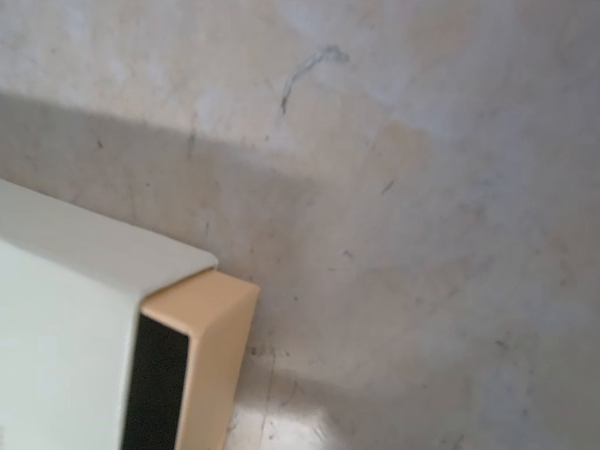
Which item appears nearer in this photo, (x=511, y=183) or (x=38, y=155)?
(x=511, y=183)

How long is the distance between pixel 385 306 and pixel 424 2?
0.196 ft

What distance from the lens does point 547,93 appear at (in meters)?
0.087

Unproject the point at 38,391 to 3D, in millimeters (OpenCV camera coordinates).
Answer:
(-61, 36, 79)

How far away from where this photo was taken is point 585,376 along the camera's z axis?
0.091 m

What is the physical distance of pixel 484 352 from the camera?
0.095m

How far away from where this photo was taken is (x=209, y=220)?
4.13 inches

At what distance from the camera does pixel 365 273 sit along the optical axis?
98mm

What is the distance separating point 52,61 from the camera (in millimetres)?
109

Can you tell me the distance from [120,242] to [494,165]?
85 mm

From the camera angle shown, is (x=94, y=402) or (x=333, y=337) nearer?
(x=94, y=402)

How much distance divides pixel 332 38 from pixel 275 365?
7.6cm

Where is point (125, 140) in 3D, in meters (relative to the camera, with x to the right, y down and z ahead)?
(-0.050, -0.022, 0.107)

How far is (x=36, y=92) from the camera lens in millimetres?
112

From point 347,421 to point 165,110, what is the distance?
9.2 cm

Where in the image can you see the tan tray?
(209, 328)

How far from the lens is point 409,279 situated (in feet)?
0.315
